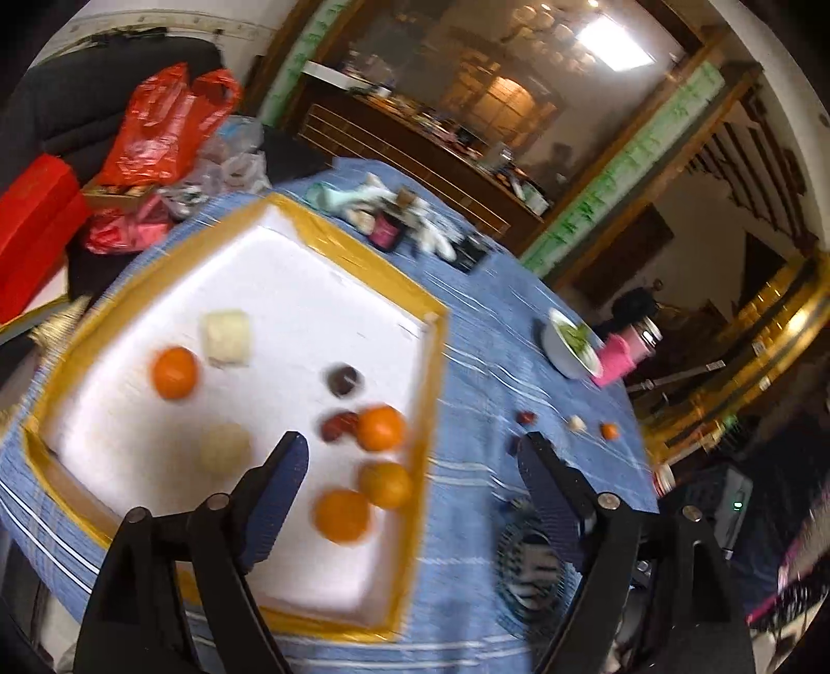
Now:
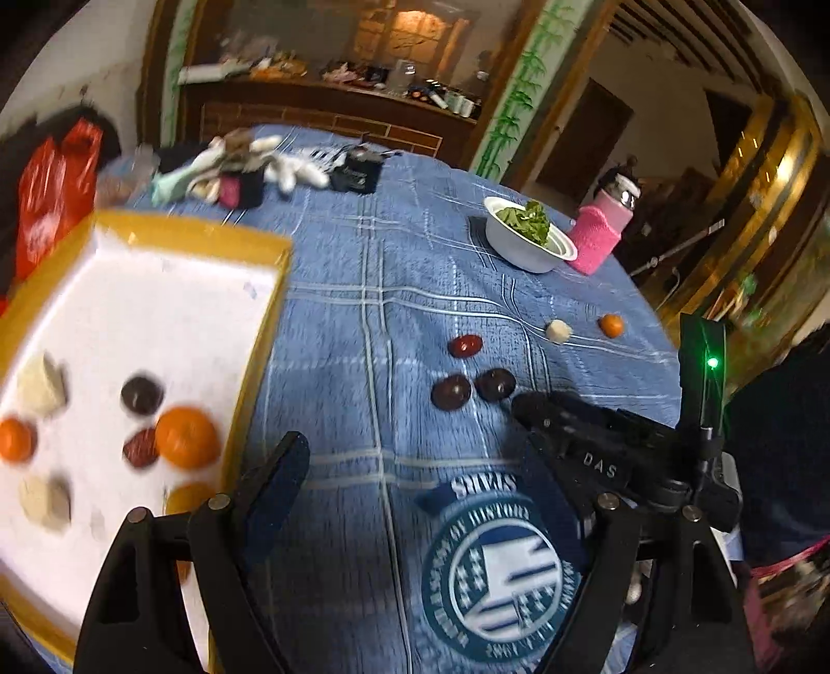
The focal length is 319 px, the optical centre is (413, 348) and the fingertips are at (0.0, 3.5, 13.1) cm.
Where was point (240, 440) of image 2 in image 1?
[425, 444]
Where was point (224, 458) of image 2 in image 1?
[412, 454]
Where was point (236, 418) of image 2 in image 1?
[420, 428]
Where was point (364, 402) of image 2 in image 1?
[478, 436]
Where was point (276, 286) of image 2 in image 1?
[431, 339]
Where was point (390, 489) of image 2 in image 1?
[490, 492]
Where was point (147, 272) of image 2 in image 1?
[319, 274]
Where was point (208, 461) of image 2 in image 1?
[398, 450]
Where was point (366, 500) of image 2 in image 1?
[478, 495]
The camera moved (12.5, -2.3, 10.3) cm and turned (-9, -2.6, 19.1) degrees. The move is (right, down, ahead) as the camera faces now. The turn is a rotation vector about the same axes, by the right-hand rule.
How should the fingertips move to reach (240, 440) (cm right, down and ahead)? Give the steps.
Match in image 1: (425, 444)
Lens distortion: too large to triangulate
Depth ≈ 14.8 cm
Right of the camera ≈ -9.3 cm
Down from the camera ≈ 4.9 cm
Offset = (right, down, depth) − fingertips = (-9.3, 4.9, 14.8) − (0.0, 3.5, 13.1) = (-9.3, 1.4, 1.7) cm
Would closing now pinch that exact spot? no
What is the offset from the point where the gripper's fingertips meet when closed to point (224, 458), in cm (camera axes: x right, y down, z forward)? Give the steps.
Match in image 1: (412, 454)
Lens distortion: too large to triangulate
Depth ≈ 12.6 cm
Right of the camera ≈ -9.0 cm
Down from the camera ≈ 5.2 cm
Offset = (right, down, depth) − fingertips = (-9.0, 5.2, 12.6) − (0.0, 3.5, 13.1) = (-9.0, 1.7, -0.5) cm
Would closing now pinch that exact spot? no
